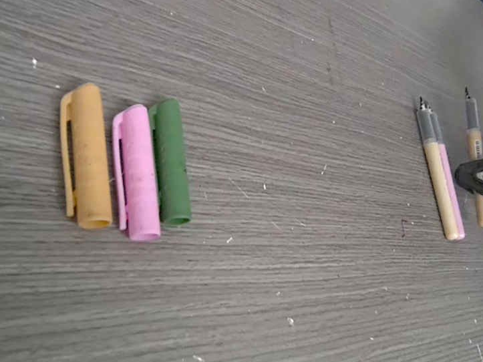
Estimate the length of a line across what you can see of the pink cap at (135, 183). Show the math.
Actual size ~ 5.8 cm
Edge pixels: (130, 106), (140, 241)
Apparent size = sqrt((140 - 130)**2 + (241 - 106)**2) = 135 px
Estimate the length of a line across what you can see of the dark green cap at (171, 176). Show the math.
Actual size ~ 5.7 cm
Edge pixels: (163, 101), (177, 225)
Apparent size = sqrt((177 - 163)**2 + (225 - 101)**2) = 125 px
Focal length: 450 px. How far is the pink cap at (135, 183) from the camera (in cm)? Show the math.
Distance from the camera = focal length * actual size / apparent size = 450 * 5.8 / 135 = 19.3 cm
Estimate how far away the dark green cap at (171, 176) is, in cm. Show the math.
Distance from the camera = focal length * actual size / apparent size = 450 * 5.7 / 125 = 20.5 cm
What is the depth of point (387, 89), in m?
0.392
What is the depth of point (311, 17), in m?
0.348
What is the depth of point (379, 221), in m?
0.324
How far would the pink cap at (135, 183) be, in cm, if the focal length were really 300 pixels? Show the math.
Distance from the camera = focal length * actual size / apparent size = 300 * 5.8 / 135 = 12.9 cm
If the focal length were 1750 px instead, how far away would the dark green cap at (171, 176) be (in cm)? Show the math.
Distance from the camera = focal length * actual size / apparent size = 1750 * 5.7 / 125 = 79.8 cm
